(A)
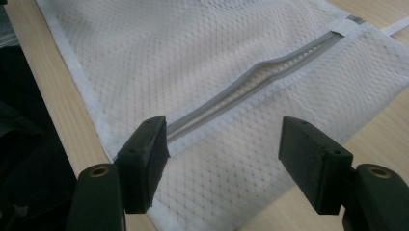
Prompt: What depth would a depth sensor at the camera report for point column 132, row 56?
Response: ~8.1 inches

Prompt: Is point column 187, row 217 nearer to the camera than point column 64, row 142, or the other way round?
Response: point column 187, row 217

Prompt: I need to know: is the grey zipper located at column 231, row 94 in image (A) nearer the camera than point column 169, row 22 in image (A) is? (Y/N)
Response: Y

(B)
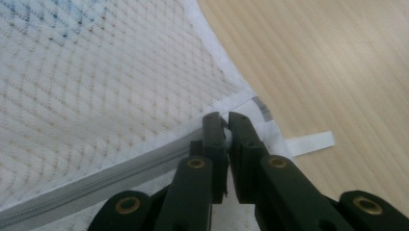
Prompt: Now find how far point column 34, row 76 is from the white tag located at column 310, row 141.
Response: ~6.9 inches

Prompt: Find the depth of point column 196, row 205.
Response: ~2.0 inches

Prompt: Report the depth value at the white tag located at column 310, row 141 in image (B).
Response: ~5.5 inches

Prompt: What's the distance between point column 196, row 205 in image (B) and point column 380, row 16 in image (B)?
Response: ~9.2 inches

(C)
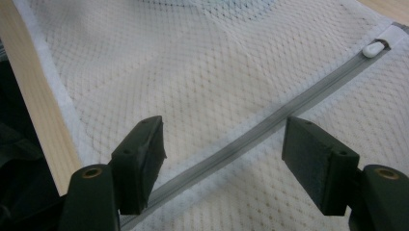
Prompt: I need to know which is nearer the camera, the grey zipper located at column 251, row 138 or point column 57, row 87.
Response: the grey zipper located at column 251, row 138

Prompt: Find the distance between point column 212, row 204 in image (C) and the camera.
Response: ~5.4 inches

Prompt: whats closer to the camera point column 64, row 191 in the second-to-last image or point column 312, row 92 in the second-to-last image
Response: point column 64, row 191 in the second-to-last image

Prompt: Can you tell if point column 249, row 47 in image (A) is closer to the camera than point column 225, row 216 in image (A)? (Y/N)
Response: N

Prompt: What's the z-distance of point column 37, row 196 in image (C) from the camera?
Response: ~7.0 inches

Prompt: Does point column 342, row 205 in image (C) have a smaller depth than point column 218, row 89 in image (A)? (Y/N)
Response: Y

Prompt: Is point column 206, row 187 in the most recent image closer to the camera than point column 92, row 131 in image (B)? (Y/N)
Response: N

